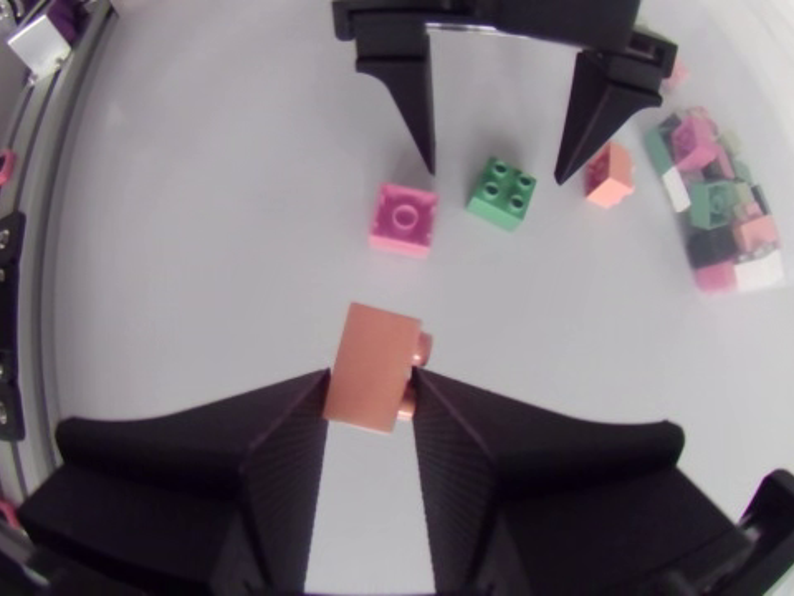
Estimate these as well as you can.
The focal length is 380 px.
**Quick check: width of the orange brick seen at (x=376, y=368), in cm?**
2.1 cm

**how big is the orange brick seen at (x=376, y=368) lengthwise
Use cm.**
3.1 cm

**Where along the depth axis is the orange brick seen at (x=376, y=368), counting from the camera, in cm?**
9.3 cm

